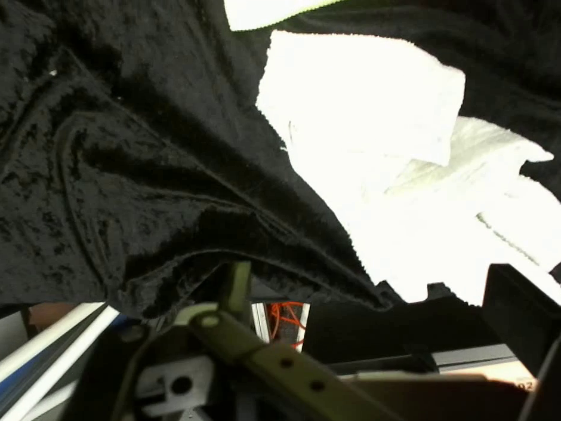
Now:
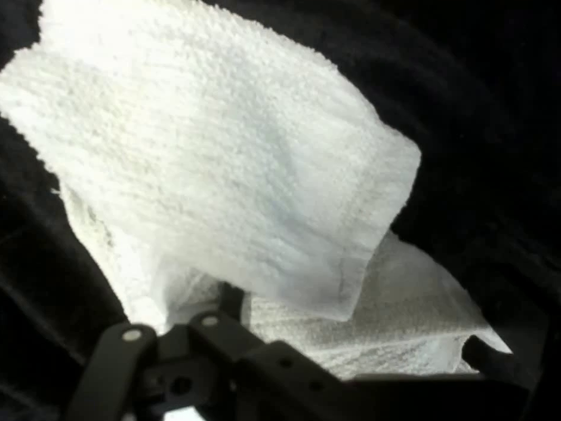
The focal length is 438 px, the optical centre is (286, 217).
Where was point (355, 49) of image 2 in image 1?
[417, 30]
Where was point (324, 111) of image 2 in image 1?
[410, 63]
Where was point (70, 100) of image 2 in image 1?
[296, 92]
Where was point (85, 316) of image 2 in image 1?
[304, 217]
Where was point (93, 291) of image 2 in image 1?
[304, 203]
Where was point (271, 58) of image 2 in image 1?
[378, 47]
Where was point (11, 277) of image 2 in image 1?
[264, 204]
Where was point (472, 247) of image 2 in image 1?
[506, 111]
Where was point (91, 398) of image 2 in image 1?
on the gripper
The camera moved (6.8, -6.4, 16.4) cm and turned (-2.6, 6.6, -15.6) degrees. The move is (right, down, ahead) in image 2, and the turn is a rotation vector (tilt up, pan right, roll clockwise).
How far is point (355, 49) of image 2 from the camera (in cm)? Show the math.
In image 1: (417, 30)
Lens distortion: small
Without the rotation = (417, 30) rotated by (2.6, -6.6, 15.6) degrees = (413, 48)
Shift in x = 413 - 355 = 58 px
Pixels from centre = 413 - 286 = 127 px
Depth = (focal length * move right - pixels from centre * move ahead) / shift = (438 * 6.8 - 127 * 16.4) / 58 = (2978.4 - 2082.8) / 58 = 895.6 / 58 = 15.4 cm
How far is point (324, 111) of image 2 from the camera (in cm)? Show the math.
In image 1: (410, 63)
Lens distortion: small
Without the rotation = (410, 63) rotated by (2.6, -6.6, 15.6) degrees = (398, 78)
Shift in x = 398 - 324 = 74 px
Pixels from centre = 398 - 286 = 112 px
Depth = (focal length * move right - pixels from centre * move ahead) / shift = (438 * 6.8 - 112 * 16.4) / 74 = (2978.4 - 1836.8) / 74 = 1141.6 / 74 = 15.4 cm
